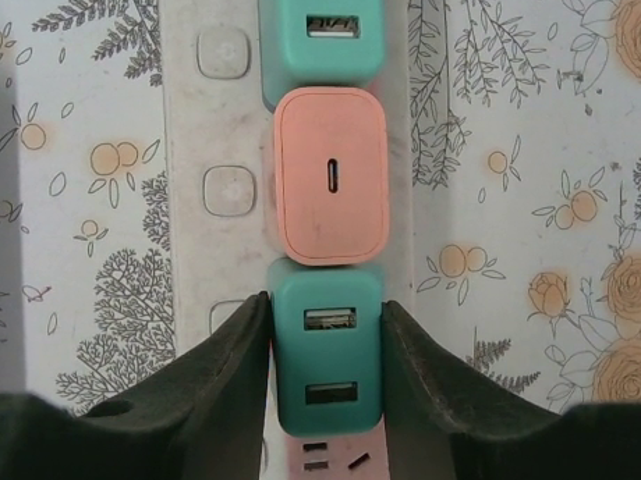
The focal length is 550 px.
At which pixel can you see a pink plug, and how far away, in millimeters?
(329, 173), 130 millimeters

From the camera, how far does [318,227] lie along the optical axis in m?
0.130

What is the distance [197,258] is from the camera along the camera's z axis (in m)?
0.168

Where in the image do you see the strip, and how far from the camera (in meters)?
(211,118), 0.166 meters

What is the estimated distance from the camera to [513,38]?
0.214 metres

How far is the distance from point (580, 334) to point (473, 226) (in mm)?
67

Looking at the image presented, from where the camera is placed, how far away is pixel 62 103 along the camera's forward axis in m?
0.188

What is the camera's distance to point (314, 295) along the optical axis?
5.10 inches

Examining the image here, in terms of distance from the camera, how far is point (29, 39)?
0.609ft

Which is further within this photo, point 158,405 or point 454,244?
point 454,244

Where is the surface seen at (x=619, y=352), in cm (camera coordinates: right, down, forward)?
(12.7, 4.8, 22.8)

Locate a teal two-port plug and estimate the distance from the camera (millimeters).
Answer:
(328,363), 130 millimeters

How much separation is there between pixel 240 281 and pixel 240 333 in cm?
5.6

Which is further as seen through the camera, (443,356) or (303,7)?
(303,7)

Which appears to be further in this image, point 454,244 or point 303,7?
point 454,244

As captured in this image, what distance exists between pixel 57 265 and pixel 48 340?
26mm

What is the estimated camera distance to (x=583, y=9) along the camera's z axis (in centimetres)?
21.8

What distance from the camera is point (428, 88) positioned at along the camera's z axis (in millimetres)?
209

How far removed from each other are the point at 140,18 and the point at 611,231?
0.201m

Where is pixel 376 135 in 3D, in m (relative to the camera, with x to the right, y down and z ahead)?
(0.014, -0.025, 0.132)
